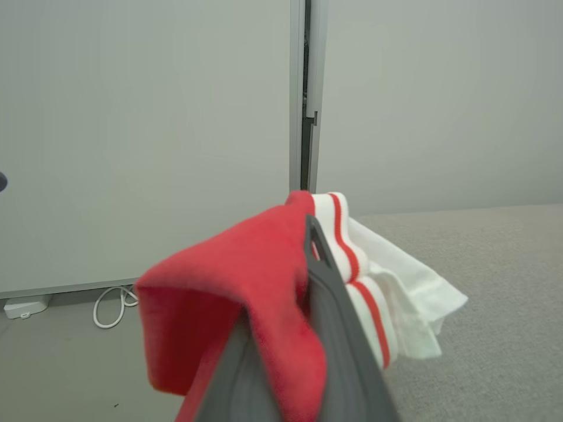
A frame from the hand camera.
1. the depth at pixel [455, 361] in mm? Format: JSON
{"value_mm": 242}
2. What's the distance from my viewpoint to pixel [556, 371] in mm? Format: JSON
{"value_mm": 221}
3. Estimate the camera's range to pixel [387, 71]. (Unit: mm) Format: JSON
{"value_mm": 663}
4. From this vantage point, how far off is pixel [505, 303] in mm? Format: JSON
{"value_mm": 292}
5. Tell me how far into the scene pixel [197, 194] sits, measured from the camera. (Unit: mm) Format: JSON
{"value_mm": 729}
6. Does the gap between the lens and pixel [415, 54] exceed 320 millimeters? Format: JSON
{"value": true}
